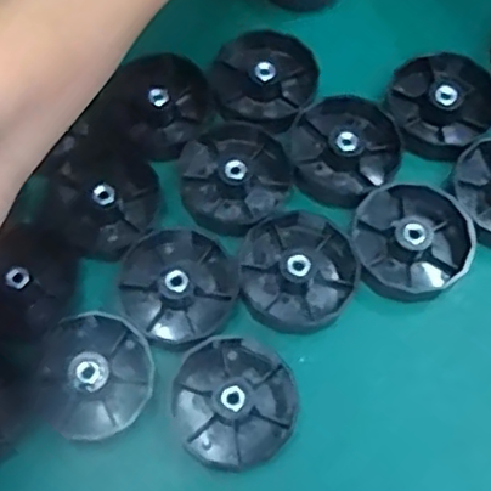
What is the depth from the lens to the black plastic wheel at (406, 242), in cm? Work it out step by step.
Edge pixels: (350, 241), (476, 241)
Real size across the view ≈ 7.3 cm
Size in the image = 476 - 350 = 126 px
Focal length ≈ 730 px
Depth = focal length * real size / size in the image = 730 * 7.3 / 126 = 42.3 cm
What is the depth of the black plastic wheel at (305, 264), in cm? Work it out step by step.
Edge pixels: (298, 210), (298, 333)
Real size across the view ≈ 7.1 cm
Size in the image = 333 - 210 = 123 px
Depth = focal length * real size / size in the image = 730 * 7.1 / 123 = 42.1 cm
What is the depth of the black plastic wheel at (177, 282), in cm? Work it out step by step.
Edge pixels: (117, 287), (238, 287)
Real size across the view ≈ 6.9 cm
Size in the image = 238 - 117 = 121 px
Depth = focal length * real size / size in the image = 730 * 6.9 / 121 = 41.6 cm
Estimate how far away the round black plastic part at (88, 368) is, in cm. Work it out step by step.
Edge pixels: (95, 311), (95, 441)
Real size across the view ≈ 7.1 cm
Size in the image = 441 - 311 = 130 px
Depth = focal length * real size / size in the image = 730 * 7.1 / 130 = 39.9 cm
